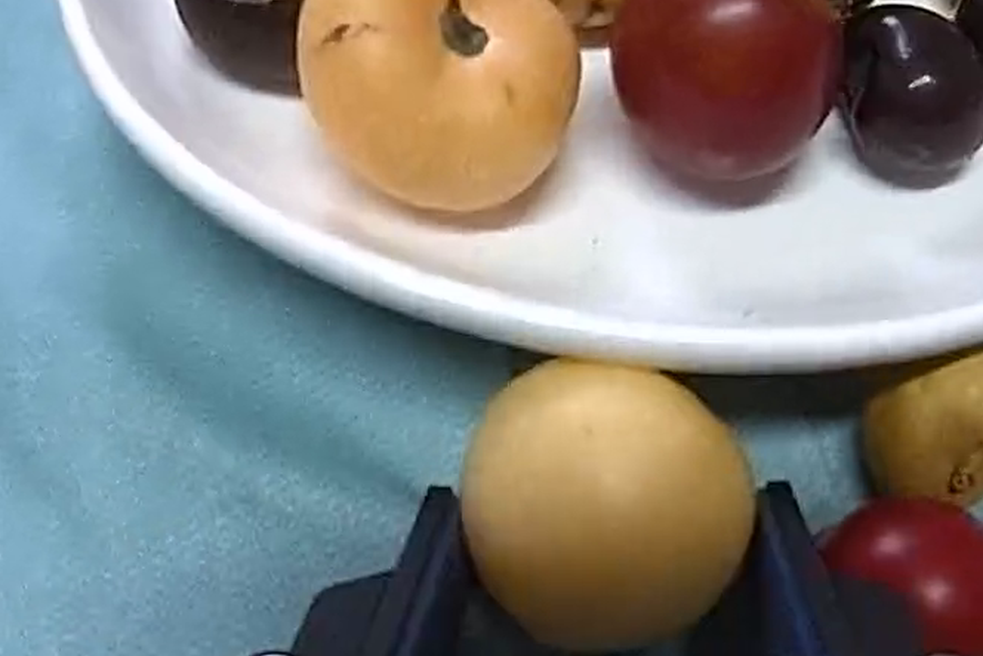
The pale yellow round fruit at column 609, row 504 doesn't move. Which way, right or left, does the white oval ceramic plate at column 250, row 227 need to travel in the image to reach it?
right

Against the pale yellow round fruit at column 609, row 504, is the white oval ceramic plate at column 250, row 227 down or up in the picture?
up

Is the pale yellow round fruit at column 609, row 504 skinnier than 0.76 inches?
nope

